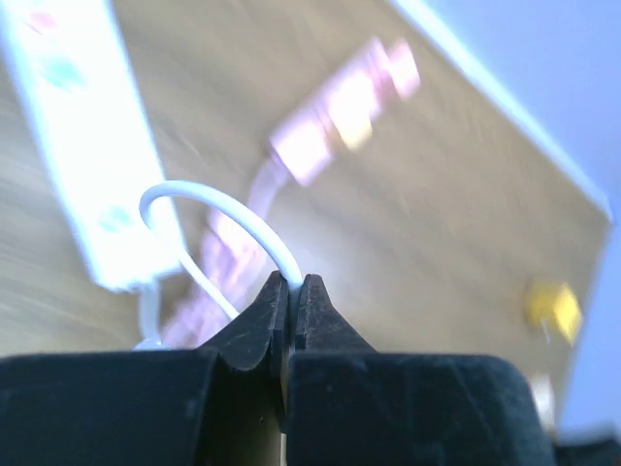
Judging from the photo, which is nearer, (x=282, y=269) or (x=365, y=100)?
(x=282, y=269)

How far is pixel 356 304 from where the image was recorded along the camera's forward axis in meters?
0.505

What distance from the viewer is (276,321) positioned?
0.313ft

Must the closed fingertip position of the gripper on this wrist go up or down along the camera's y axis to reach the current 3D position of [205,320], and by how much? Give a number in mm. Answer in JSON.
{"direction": "down", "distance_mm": 67}

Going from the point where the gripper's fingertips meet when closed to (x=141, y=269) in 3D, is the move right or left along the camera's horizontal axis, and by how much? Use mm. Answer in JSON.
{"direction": "left", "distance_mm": 167}

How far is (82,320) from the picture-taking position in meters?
0.357

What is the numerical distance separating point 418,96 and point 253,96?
0.253 metres

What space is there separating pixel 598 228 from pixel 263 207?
74.9 cm

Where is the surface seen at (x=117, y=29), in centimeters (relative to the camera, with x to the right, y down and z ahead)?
(-18.9, -20.2, 36.3)

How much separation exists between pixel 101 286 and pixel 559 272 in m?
0.772

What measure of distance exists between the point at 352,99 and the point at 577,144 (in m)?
0.466

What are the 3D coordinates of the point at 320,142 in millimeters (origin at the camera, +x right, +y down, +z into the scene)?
(9, -111, 438)

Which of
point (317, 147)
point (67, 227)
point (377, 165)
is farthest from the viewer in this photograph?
point (377, 165)

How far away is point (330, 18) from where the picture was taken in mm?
475

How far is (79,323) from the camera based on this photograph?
0.356m

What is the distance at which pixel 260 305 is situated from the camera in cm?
10.7

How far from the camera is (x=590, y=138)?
0.637 meters

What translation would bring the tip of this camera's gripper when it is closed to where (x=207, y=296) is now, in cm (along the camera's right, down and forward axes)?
(-10.4, 4.4, 24.4)

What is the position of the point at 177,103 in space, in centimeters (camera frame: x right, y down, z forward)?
(-14.1, -14.0, 39.1)

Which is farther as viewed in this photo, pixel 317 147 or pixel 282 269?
pixel 317 147

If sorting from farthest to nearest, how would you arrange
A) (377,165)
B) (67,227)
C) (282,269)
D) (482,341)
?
(482,341), (377,165), (67,227), (282,269)

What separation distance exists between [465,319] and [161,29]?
0.571 meters

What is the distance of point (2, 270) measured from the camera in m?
0.327

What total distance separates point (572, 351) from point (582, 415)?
0.124 meters

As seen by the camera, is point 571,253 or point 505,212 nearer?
point 505,212

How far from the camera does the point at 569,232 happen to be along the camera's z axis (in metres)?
0.740

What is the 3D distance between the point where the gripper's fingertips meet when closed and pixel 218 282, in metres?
0.261
